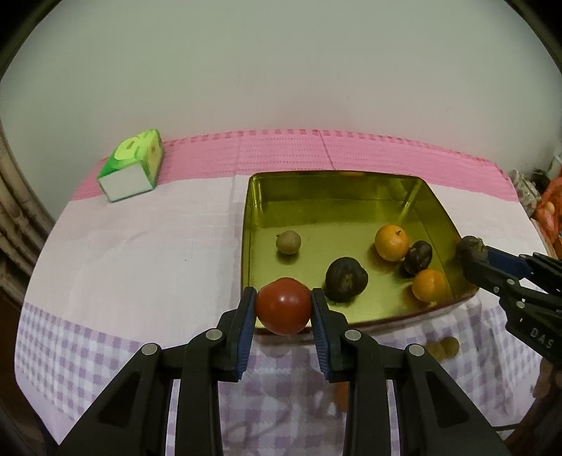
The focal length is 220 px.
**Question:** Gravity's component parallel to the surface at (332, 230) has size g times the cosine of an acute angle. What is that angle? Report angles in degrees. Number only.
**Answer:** 90

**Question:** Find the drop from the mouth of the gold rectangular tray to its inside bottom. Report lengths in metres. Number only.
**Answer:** 0.044

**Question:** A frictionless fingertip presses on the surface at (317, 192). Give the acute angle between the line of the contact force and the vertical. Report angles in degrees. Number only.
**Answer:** 90

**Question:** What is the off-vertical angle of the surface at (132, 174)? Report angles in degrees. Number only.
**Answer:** 2

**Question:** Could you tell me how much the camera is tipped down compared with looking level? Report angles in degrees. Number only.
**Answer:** 51

